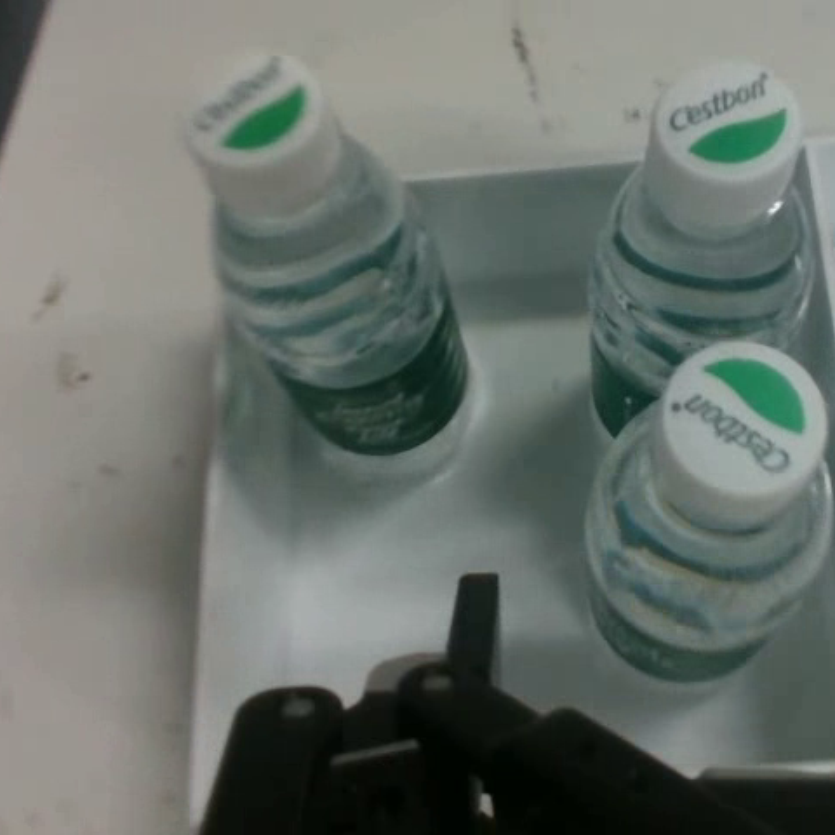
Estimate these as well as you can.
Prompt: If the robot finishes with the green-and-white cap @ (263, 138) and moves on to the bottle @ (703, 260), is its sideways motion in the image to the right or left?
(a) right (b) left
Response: (a)

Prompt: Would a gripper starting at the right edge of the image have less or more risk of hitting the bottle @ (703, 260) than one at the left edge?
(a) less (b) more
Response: (b)

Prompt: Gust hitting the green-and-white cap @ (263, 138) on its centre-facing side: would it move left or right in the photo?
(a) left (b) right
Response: (a)

